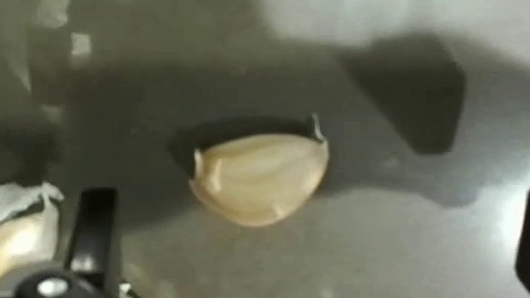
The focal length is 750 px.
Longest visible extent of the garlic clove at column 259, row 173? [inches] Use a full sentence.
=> In the real world, the longest dimension of the garlic clove at column 259, row 173 is about 1.2 inches.
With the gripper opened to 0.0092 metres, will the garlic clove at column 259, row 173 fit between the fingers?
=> no
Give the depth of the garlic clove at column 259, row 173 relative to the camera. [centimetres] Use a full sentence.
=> In camera coordinates, the garlic clove at column 259, row 173 has a depth of 16.9 centimetres.
